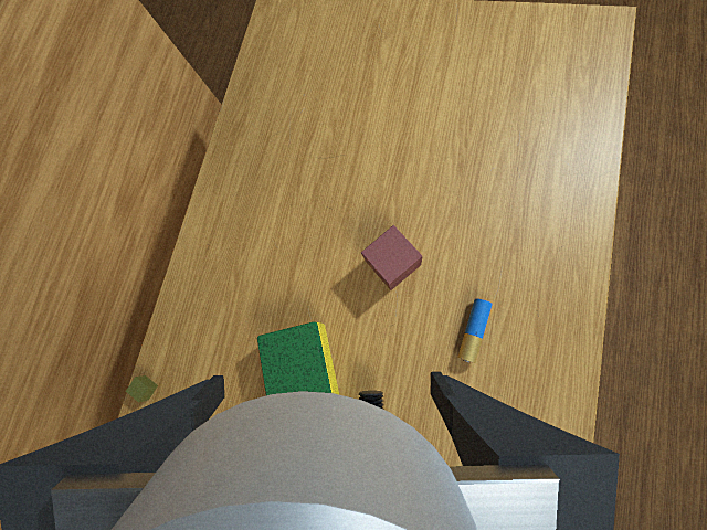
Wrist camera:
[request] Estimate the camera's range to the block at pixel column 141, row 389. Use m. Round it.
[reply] 0.40
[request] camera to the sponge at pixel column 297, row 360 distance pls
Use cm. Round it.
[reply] 36
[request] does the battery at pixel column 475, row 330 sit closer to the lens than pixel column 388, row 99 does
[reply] Yes.
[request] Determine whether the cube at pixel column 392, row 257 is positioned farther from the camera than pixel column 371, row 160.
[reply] No.
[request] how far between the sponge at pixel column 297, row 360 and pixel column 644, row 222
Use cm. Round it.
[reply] 122
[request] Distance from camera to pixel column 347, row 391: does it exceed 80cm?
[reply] No.
